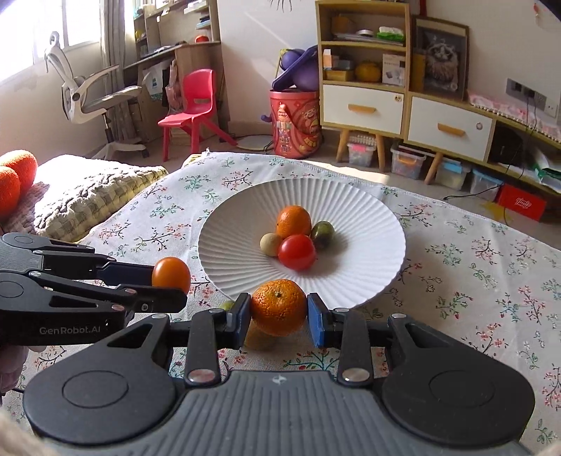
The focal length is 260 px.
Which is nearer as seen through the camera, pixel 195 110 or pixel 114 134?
pixel 195 110

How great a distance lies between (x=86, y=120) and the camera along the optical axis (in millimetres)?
1138

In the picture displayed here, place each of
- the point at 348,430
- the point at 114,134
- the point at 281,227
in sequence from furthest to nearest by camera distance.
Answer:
the point at 114,134 → the point at 281,227 → the point at 348,430

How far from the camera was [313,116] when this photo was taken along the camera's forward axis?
1170 millimetres

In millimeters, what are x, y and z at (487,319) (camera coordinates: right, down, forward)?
(218, 84, 197)

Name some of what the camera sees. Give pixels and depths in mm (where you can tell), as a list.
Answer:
- mandarin (278,307): 130 mm
- green fruit (227,304)

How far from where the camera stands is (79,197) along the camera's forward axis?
0.352 metres

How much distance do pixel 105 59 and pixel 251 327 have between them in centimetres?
225.6

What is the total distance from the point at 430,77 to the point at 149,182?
1228 millimetres

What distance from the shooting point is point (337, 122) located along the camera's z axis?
1.070 m

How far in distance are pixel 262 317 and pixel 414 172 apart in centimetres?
116.7

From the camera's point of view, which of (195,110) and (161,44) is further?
(161,44)

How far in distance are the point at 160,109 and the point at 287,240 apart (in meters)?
2.003

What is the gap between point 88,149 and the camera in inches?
56.45

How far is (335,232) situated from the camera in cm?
29.4

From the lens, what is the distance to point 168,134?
1383 mm

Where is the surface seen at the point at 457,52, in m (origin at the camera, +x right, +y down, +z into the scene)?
(0.810, -0.843, 0.736)

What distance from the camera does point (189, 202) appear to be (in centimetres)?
38.1
